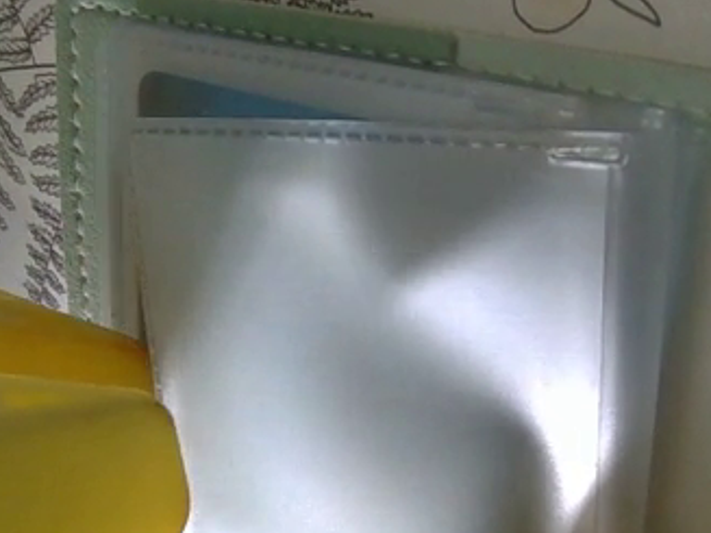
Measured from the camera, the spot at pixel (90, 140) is 133 millimetres away.
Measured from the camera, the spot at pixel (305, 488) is 107 millimetres away.
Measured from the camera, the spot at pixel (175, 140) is 110 millimetres away.
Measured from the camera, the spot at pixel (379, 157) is 90 millimetres away.
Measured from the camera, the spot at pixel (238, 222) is 104 millimetres away.
